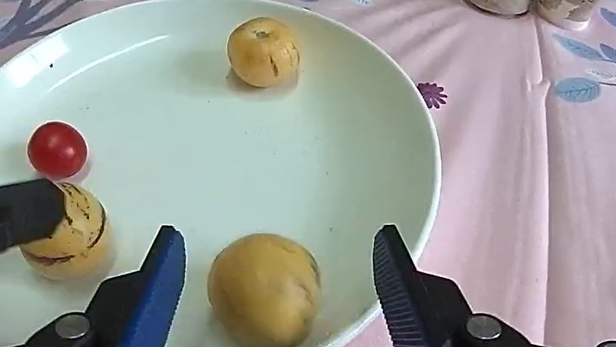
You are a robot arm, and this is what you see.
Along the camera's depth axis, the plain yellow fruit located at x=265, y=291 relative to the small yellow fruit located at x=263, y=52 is closer.
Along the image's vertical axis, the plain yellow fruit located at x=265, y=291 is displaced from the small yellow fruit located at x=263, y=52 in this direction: down.
